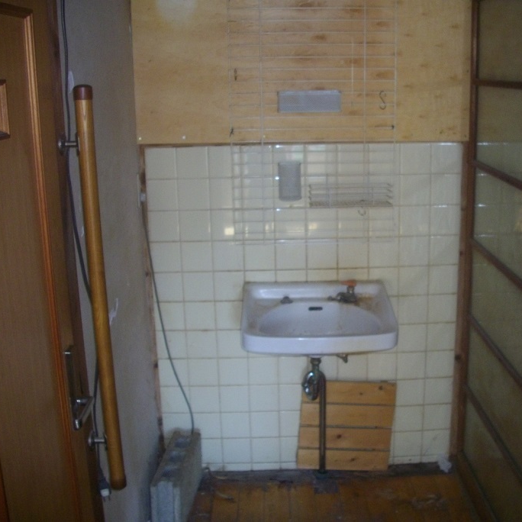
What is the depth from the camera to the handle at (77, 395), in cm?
157.0
